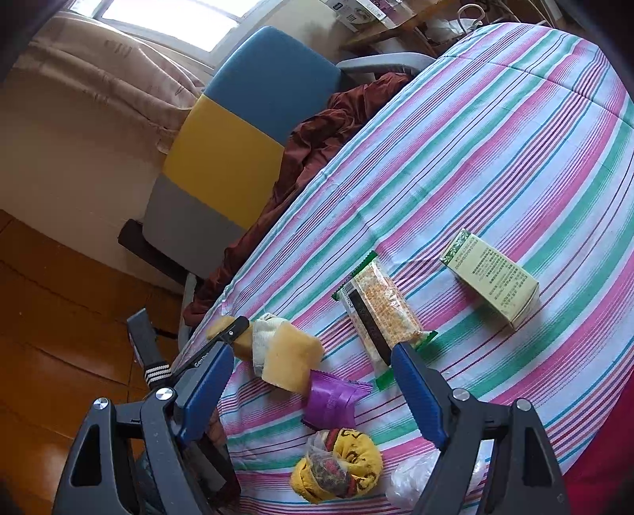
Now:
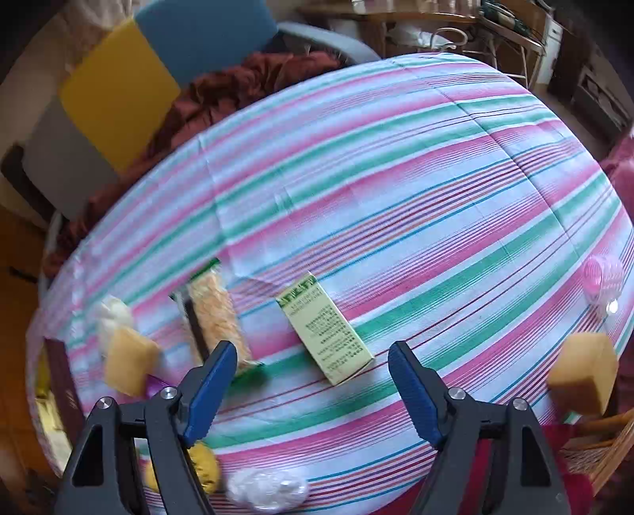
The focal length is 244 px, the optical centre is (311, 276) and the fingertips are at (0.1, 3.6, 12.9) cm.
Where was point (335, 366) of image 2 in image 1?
[507, 301]
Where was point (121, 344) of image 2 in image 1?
[283, 340]
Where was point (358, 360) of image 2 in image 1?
[526, 287]
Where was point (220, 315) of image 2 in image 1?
[388, 295]
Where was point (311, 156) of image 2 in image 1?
[426, 151]
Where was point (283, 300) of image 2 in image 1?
[446, 257]
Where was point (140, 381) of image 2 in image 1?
[305, 375]
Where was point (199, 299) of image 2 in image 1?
[364, 288]
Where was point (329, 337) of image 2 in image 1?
[495, 275]
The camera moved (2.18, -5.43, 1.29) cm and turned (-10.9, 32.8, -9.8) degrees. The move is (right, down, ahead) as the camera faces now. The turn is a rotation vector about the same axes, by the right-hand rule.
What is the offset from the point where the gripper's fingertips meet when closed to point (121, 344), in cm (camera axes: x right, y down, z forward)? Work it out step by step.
Match in image 1: (283, 340)
Lens distortion: too large to triangulate
Depth by eye ≈ 15.5 cm
Right of the camera ≈ -16.2 cm
Down from the camera ≈ 5.8 cm
From the fingertips = (right, down, depth) - fingertips = (-16.2, 5.8, 15.5) - (0.1, 3.6, 12.9) = (-16.3, 2.2, 2.6) cm
Is that point where the fingertips would close? no
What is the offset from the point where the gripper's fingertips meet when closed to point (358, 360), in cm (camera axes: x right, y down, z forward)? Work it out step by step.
Match in image 1: (526, 287)
Lens distortion: too large to triangulate
Depth by eye ≈ 14.3 cm
Right of the camera ≈ 2.9 cm
Down from the camera ≈ 5.2 cm
From the fingertips = (right, down, depth) - fingertips = (2.9, 5.2, 14.3) - (0.1, 3.6, 12.9) = (2.8, 1.6, 1.4) cm
Is that point where the fingertips would close? no
